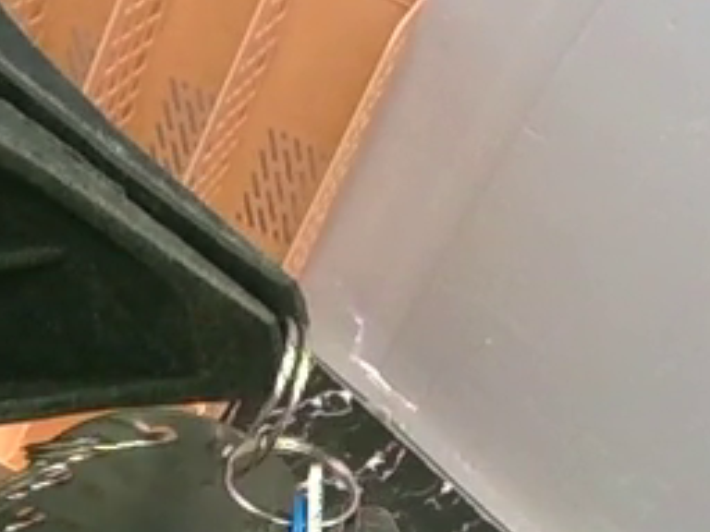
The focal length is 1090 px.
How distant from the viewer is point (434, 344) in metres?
0.810

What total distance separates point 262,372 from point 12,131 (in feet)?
0.160

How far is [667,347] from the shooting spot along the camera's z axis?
702 mm

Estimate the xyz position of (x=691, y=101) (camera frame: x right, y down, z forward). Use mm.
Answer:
(203, -98, 668)

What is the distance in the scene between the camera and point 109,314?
159mm

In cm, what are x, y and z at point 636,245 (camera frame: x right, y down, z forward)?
(18.1, -1.3, 70.4)

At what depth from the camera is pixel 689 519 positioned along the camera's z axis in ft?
2.330

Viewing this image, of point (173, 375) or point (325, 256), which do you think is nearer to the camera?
point (173, 375)

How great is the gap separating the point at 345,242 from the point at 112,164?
2.211ft

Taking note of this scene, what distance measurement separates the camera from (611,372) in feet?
2.386

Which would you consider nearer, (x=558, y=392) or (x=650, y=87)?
(x=650, y=87)

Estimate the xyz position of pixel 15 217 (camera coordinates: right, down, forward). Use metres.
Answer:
(-0.048, -0.007, 0.157)

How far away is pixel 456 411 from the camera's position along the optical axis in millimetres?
808

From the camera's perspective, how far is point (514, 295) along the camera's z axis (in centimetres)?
76.3

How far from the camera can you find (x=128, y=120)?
827mm

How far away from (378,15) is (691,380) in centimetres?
31.5

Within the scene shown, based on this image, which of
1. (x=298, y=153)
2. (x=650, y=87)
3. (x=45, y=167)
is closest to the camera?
(x=45, y=167)

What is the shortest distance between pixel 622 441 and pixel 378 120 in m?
0.288

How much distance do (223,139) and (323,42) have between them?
0.094 metres

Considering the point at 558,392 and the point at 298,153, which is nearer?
the point at 558,392

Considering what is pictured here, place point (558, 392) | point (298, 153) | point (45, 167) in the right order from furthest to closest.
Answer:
point (298, 153)
point (558, 392)
point (45, 167)

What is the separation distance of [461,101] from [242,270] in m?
0.610

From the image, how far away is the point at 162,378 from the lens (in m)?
0.159
